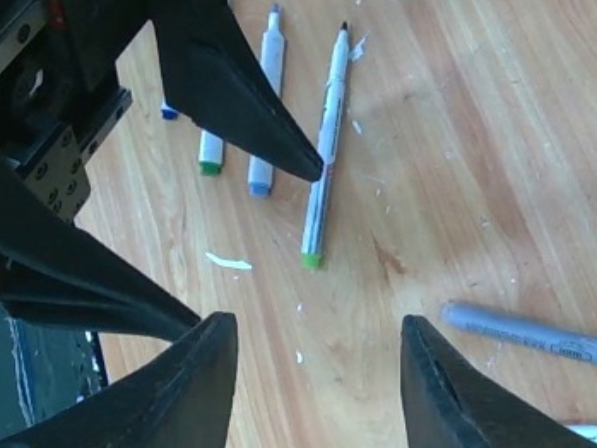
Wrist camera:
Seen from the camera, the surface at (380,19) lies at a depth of 0.355m.
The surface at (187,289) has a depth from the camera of 0.399m.
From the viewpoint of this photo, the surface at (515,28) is 0.315m away.
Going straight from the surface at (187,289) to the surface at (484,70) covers 0.208m.
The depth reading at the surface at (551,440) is 0.077m.
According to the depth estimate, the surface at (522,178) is 0.303m from the camera.
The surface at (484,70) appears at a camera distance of 0.321m.
